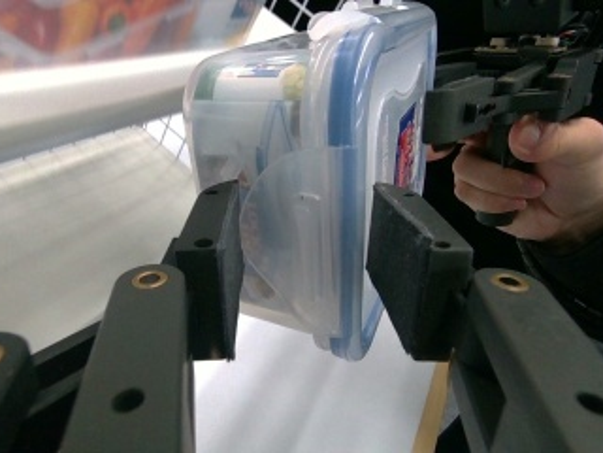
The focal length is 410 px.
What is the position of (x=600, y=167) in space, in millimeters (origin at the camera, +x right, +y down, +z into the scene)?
(165, -33, 235)

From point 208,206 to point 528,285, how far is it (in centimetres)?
7.0

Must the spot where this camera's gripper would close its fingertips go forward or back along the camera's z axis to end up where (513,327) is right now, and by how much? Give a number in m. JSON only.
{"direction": "back", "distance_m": 0.047}

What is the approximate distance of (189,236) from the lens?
0.277 feet

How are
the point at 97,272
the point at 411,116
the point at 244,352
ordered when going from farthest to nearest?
the point at 244,352 → the point at 97,272 → the point at 411,116

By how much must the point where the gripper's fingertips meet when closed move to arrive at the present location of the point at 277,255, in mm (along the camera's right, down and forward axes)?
(-12, 8, 26)

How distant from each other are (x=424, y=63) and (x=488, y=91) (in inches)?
1.44

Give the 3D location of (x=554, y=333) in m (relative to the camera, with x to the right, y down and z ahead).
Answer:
(0.038, 0.016, 0.064)

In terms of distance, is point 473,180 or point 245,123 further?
point 473,180

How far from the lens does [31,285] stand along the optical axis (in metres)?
0.27

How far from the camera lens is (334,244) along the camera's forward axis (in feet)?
0.39

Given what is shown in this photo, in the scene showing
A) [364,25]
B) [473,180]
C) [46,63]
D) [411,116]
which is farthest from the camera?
[473,180]

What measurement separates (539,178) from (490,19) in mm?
99

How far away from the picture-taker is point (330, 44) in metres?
0.10

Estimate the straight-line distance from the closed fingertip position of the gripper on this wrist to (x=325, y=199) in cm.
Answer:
1.0

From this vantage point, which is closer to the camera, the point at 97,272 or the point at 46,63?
the point at 46,63

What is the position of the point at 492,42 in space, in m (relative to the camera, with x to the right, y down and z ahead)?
(0.115, -0.111, 0.252)

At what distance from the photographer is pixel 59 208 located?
1.059 feet

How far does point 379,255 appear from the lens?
0.11 meters

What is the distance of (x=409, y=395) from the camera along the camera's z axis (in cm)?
41.2

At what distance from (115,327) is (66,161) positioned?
1.177 feet

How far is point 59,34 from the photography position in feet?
0.42

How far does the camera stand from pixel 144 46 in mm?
167

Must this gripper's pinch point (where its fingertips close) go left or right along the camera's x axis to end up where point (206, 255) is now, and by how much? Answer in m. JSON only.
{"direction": "left", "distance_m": 0.022}

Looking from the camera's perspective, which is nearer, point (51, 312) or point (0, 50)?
point (0, 50)

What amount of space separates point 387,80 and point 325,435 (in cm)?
29.7

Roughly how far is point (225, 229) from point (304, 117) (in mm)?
40
